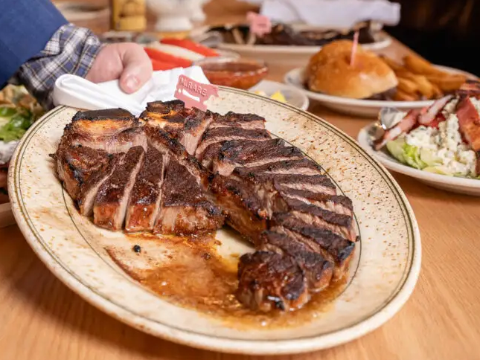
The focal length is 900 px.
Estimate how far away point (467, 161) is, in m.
0.938
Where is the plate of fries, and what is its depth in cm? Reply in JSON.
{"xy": [408, 86], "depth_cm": 119.0}
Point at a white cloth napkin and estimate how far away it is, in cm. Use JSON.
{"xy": [115, 94], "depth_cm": 97.4}
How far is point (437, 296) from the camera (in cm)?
78.7
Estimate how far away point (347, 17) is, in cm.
164.6
